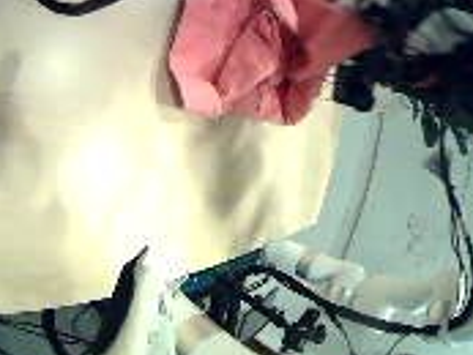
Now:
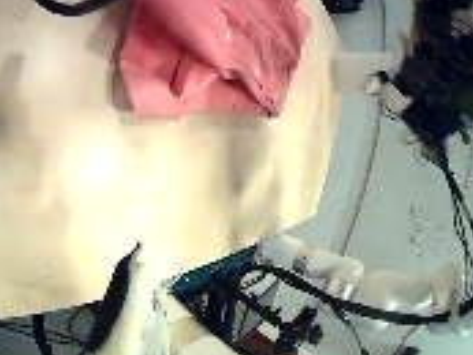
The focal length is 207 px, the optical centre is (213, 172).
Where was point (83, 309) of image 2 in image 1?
[89, 309]
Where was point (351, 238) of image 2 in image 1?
[351, 245]
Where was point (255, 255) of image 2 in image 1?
[259, 258]
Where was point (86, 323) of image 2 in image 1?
[92, 323]
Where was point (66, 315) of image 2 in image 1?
[71, 315]
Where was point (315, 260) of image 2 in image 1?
[317, 265]
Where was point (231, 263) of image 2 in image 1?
[236, 266]
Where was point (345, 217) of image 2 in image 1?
[345, 225]
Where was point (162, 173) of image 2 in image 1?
[185, 174]
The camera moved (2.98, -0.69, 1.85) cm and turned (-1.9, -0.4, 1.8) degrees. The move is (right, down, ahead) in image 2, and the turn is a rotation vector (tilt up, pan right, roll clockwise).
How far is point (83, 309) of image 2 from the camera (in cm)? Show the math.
Same point in image 1: (89, 309)
Lens distortion: too large to triangulate
Depth by eye ≈ 37.7 cm
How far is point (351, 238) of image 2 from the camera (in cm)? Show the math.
Same point in image 1: (351, 245)
Lens distortion: too large to triangulate
Depth by eye ≈ 113.0 cm
